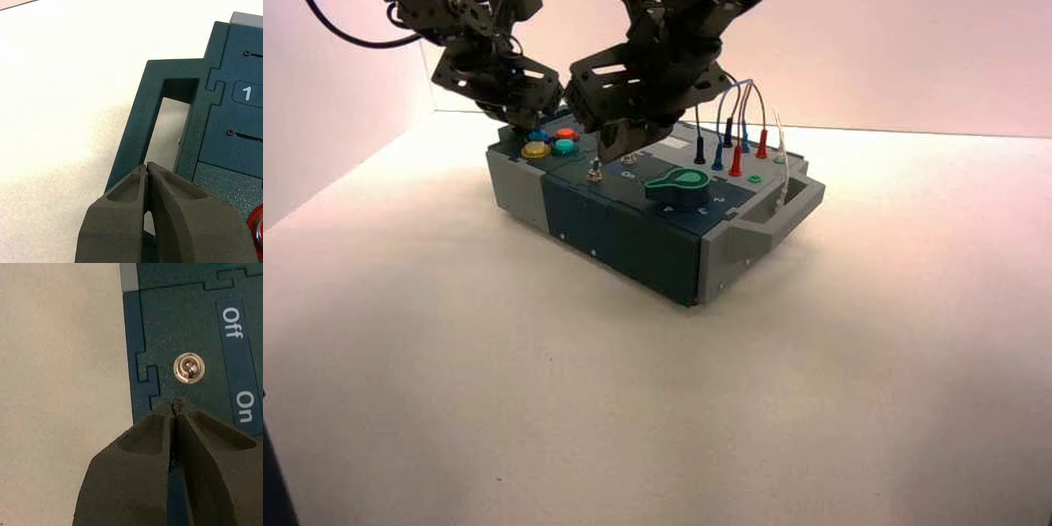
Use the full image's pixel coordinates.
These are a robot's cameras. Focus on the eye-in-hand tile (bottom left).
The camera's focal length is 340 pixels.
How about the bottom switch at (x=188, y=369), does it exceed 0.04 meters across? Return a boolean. false
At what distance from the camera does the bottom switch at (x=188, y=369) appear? approx. 186 millimeters
